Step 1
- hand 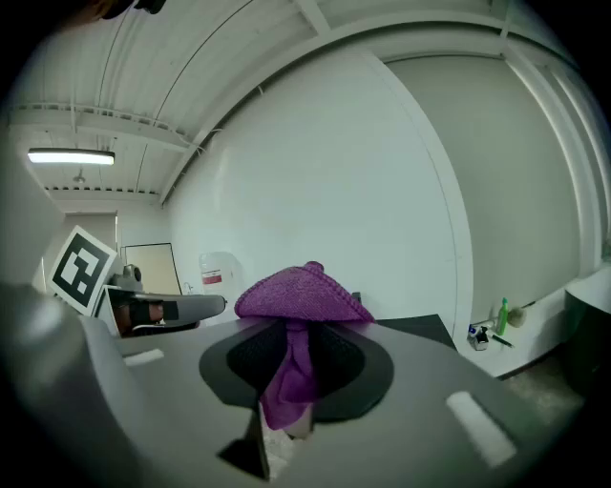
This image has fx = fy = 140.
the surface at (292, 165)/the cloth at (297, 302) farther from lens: the surface at (292, 165)
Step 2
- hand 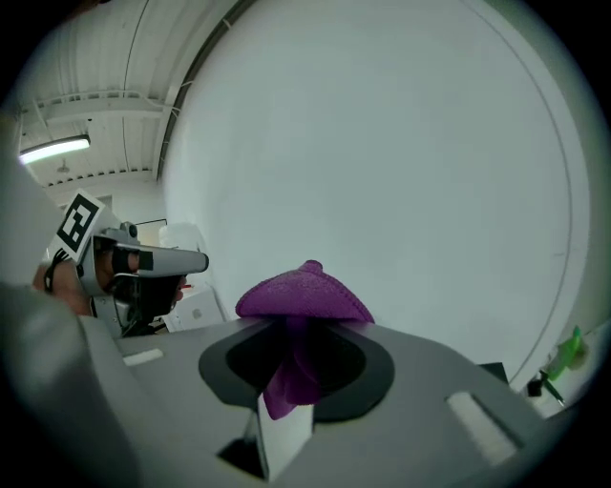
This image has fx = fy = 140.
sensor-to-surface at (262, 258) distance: 480 millimetres
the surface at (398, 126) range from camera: 189 millimetres
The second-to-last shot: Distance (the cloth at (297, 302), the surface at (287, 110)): 1333 millimetres
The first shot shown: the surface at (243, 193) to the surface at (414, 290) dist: 1349 millimetres
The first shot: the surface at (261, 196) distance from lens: 1032 millimetres
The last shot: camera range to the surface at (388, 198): 235 millimetres
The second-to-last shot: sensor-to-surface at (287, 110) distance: 883 millimetres
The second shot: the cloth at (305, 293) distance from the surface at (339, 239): 232 millimetres
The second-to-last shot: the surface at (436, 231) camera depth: 540 millimetres
